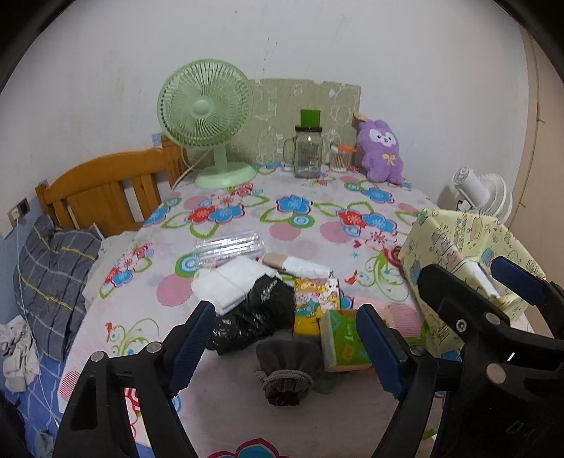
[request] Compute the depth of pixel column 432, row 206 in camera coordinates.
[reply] 0.464 metres
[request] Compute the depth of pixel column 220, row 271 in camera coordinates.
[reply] 0.249 metres
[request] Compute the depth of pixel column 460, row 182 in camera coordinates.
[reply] 0.571 metres
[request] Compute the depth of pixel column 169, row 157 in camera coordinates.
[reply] 0.578 metres
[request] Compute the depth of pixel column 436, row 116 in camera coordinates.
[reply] 0.549 metres
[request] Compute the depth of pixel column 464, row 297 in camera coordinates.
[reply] 0.065 metres
